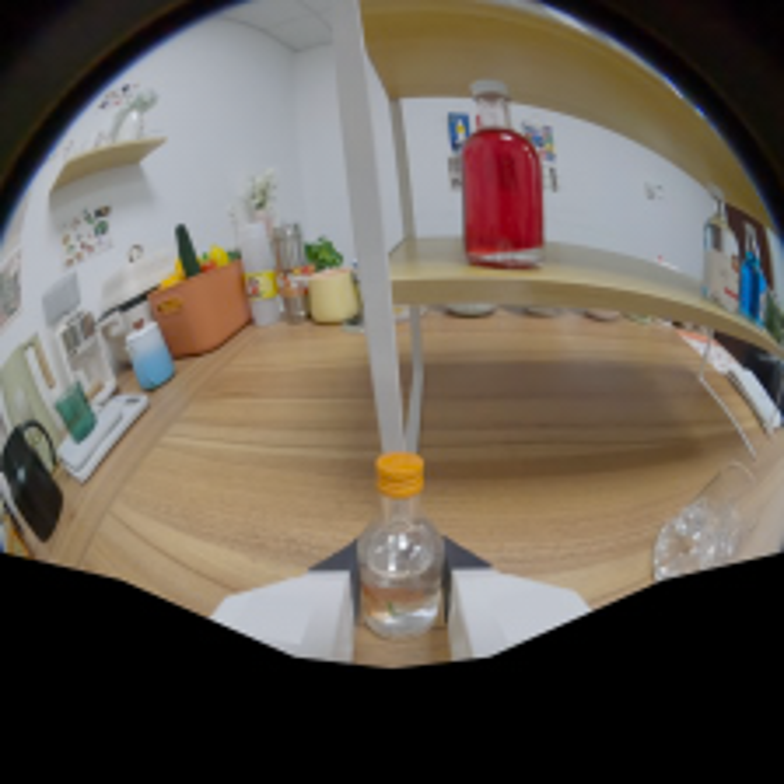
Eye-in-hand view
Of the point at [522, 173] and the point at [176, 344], the point at [176, 344] is lower.
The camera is 18.4 cm above the work surface.
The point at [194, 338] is 3.9 cm above the work surface.
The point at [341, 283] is 7.5 cm above the work surface.
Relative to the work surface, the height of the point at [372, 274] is 16.3 cm.
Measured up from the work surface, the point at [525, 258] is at 16.5 cm.
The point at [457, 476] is 0.0 cm above the work surface.
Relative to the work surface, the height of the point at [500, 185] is 19.7 cm.
